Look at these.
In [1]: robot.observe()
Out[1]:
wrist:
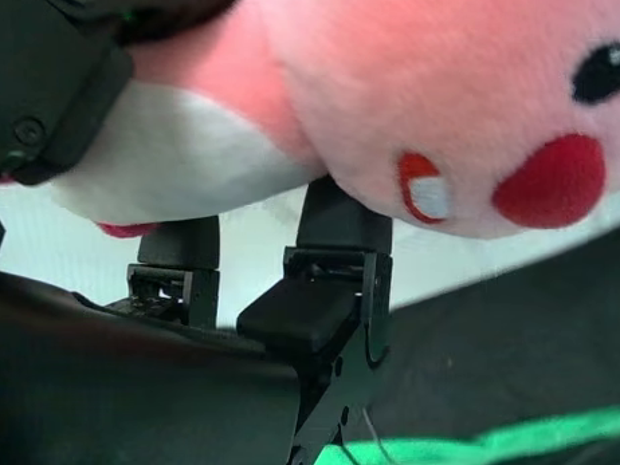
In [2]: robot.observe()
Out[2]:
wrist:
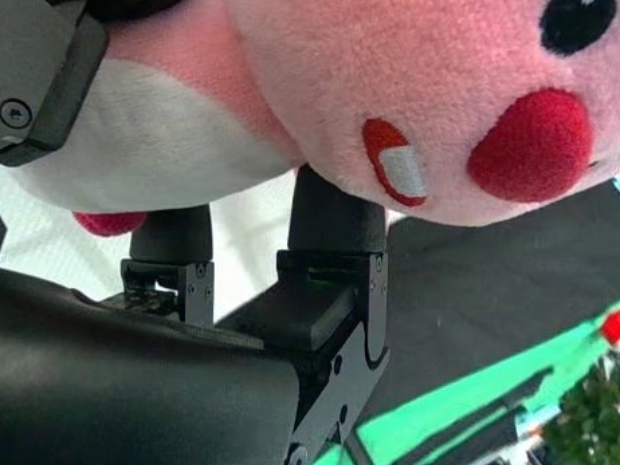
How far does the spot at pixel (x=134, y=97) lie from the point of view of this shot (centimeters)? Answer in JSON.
{"estimate_cm": 8.3}

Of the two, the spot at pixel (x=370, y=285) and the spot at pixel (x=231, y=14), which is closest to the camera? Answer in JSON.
{"estimate": "spot at pixel (x=231, y=14)"}

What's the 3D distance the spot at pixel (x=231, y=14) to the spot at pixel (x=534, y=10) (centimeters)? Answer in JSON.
{"estimate_cm": 4.3}

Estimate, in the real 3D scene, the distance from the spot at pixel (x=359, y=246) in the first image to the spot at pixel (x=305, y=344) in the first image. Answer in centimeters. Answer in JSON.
{"estimate_cm": 2.8}

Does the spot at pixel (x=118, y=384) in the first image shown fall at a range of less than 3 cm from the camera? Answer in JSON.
{"estimate": false}

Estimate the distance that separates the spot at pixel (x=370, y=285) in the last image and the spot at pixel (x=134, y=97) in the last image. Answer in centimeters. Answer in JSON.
{"estimate_cm": 6.9}

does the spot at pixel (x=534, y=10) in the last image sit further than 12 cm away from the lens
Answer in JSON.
{"estimate": false}

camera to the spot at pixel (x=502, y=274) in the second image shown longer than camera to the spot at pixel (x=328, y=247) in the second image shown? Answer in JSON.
{"estimate": true}

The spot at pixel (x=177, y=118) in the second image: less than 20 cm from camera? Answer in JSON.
{"estimate": true}

